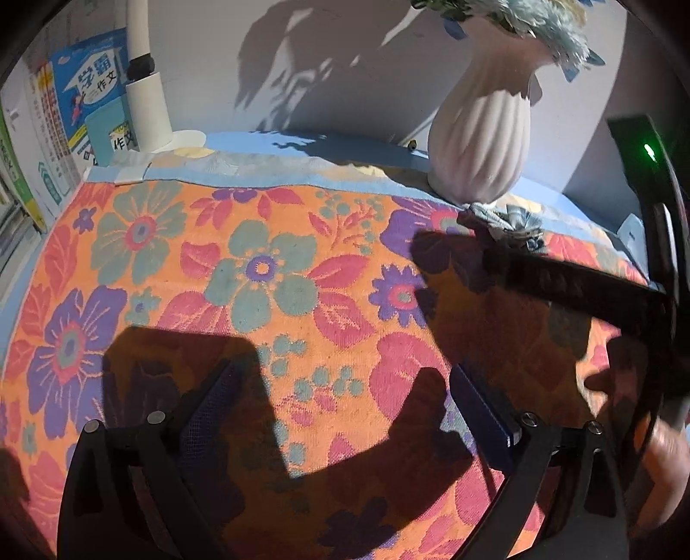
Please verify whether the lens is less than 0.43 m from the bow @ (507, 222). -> Yes
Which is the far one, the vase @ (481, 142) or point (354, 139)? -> Point (354, 139) is further away.
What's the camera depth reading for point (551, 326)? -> Looks like 0.140 m.
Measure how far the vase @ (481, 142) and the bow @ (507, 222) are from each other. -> That's roughly 0.074 m.
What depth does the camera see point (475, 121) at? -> It's 0.148 m away.
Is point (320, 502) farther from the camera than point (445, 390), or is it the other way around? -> It would be point (445, 390).
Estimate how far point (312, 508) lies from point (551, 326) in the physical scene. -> Somewhere around 0.180 m.
